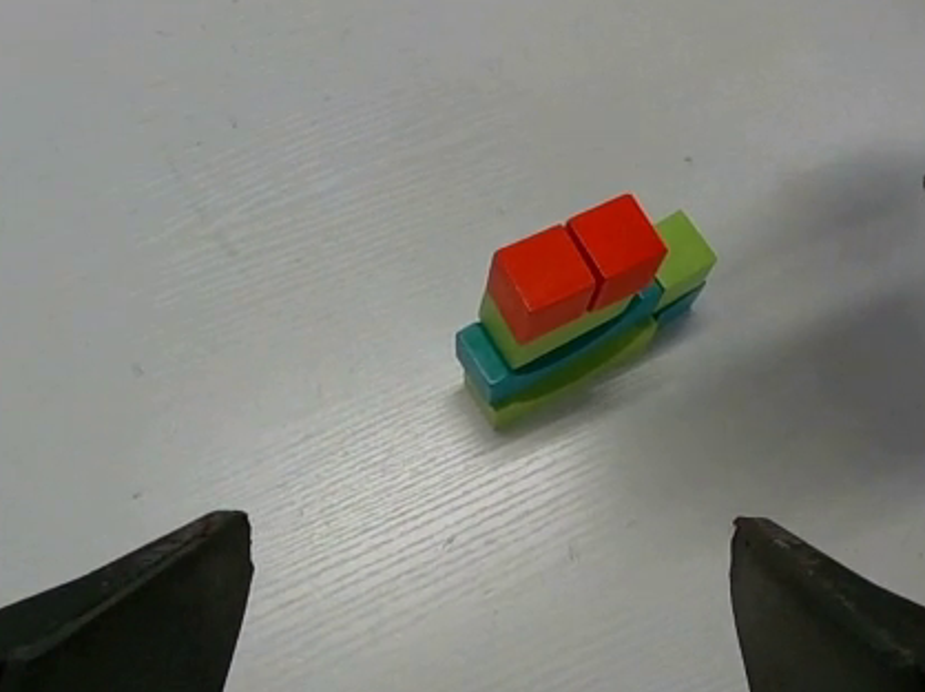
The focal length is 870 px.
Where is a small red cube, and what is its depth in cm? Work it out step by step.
Position in the image: (625, 250)
Edge pixels: (597, 208), (635, 293)
Size in pixels = √((635 - 597)² + (293 - 208)²) = 93 px
True size ≈ 3.2 cm
Depth = focal length · true size / size in pixels = 870 · 3.2 / 93 = 29.9 cm
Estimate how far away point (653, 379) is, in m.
0.37
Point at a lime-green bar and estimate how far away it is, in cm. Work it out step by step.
Position in the image: (689, 264)
Edge pixels: (687, 215), (687, 292)
Size in pixels = 292 - 215 = 77 px
True size ≈ 2.9 cm
Depth = focal length · true size / size in pixels = 870 · 2.9 / 77 = 32.8 cm
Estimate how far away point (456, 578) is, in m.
0.34
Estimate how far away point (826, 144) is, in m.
0.40
